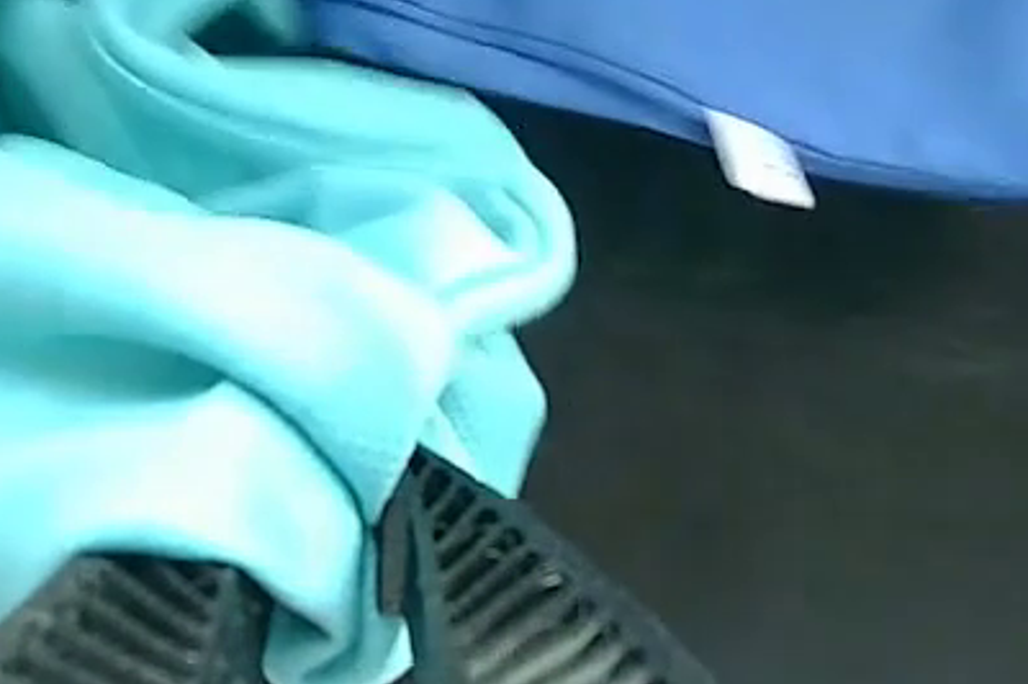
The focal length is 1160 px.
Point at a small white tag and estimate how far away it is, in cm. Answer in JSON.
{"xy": [759, 155], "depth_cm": 22.2}
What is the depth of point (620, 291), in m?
0.266
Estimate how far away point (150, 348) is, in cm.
12.4
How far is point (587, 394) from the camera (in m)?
0.265
